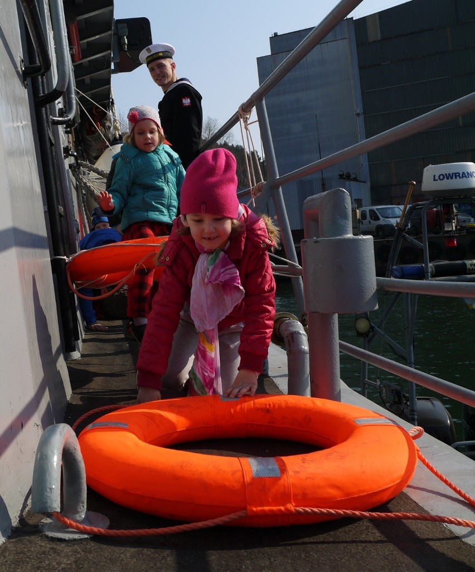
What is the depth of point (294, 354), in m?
2.338
